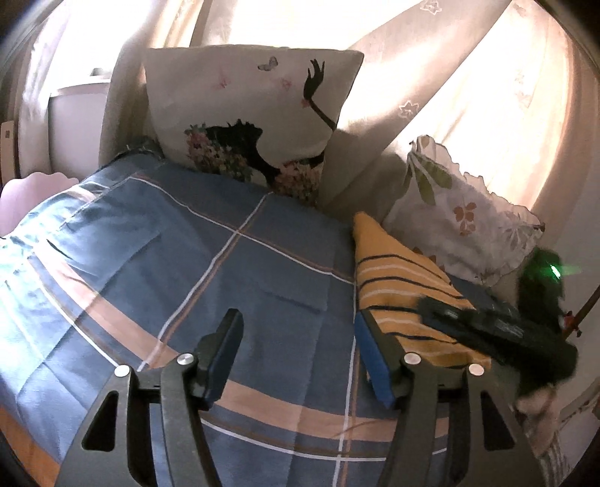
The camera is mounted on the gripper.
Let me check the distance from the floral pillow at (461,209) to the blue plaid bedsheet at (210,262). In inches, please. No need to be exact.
About 19in, straight-line.
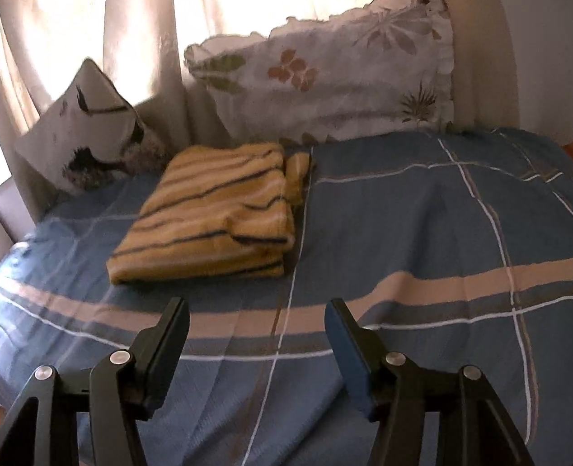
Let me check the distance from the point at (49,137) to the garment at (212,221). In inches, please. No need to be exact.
About 20in, straight-line.
